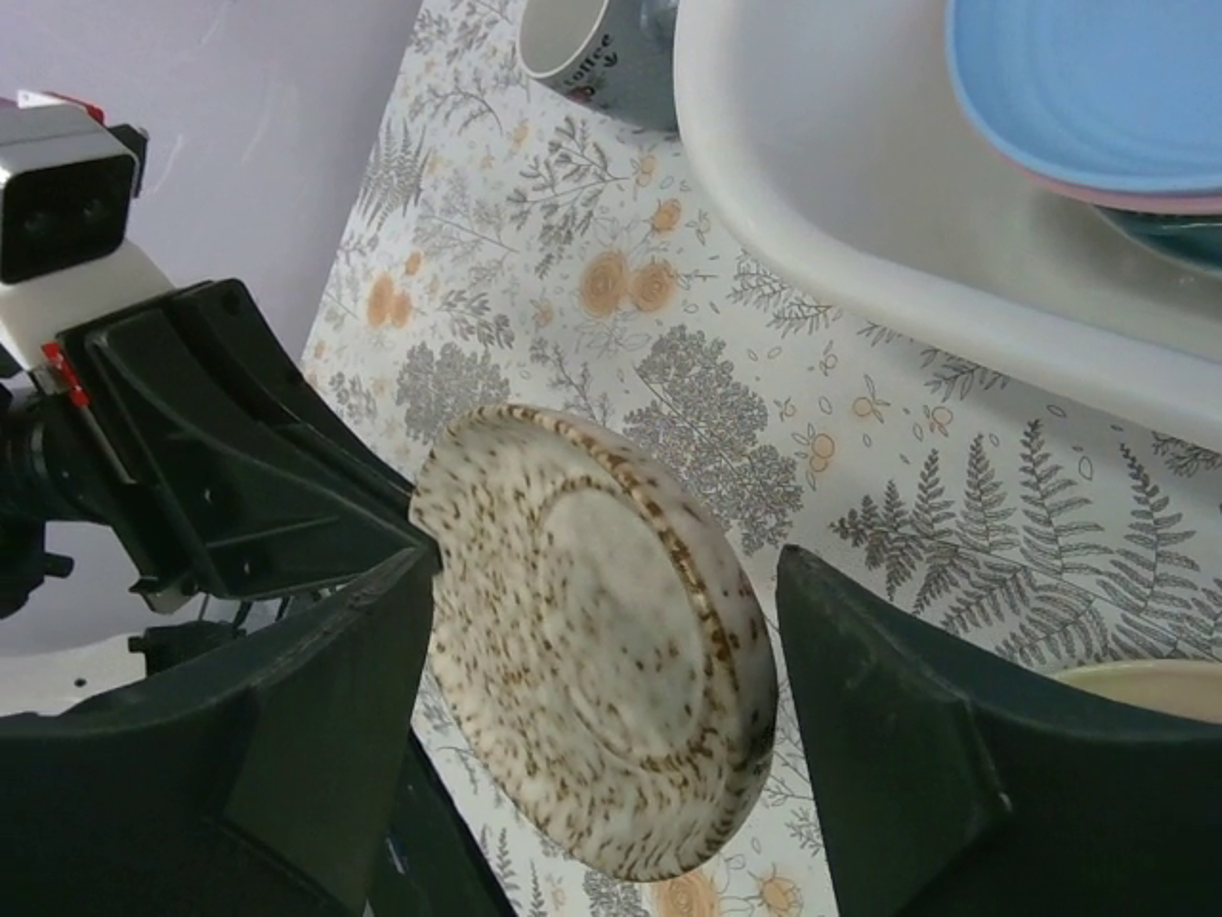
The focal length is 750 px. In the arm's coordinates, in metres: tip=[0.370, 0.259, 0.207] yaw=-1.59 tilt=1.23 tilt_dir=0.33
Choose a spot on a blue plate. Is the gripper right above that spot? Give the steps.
Blue plate: pixel (1096, 94)
Where the gripper would land: (630, 565)
Gap right in the image ≈ 0.078 m
Gap up in the image ≈ 0.129 m
Image right, in the arm's axes = (cos(yaw), sin(yaw)) = (cos(-1.59), sin(-1.59)) = (-0.019, -1.000)
Image up, in the arm's axes = (-sin(yaw), cos(yaw)) = (1.000, -0.019)
Move = gap right × image right + gap up × image up = 0.078 × (-0.019, -1.000) + 0.129 × (1.000, -0.019) = (0.128, -0.080) m
New position = tip + move = (0.370, 0.259) + (0.128, -0.080) = (0.498, 0.179) m
Distance to move = √(0.128² + (-0.080)²) = 0.151 m
Lined up (within 0.02 m)? 0.151 ≥ 0.02, so no
